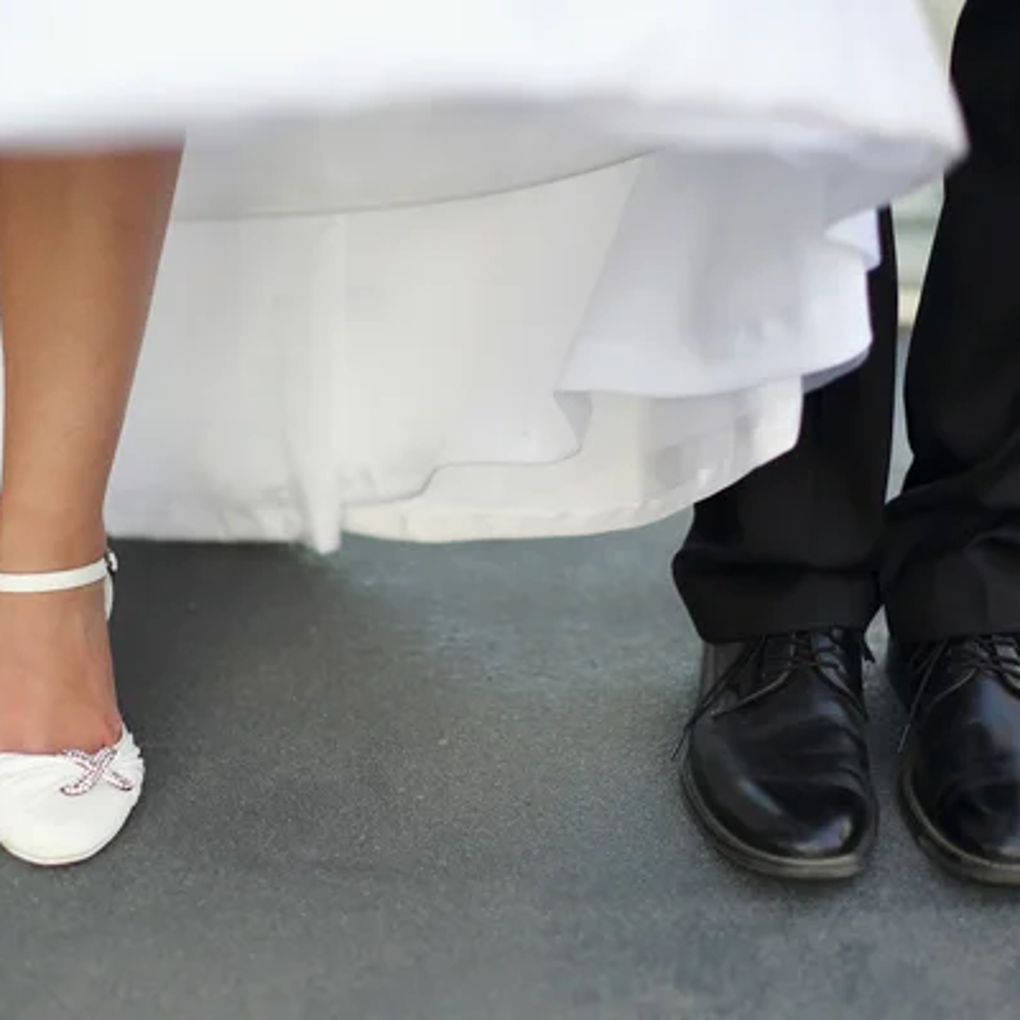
Question: 17 cm of clearance, enough for the black leather shoe located at (784, 756)?
Answer: Yes

Question: If I'm looking through this camera, how far away is the black leather shoe located at (784, 756) (cm)? A rough figure will do. Number only.
Answer: 113

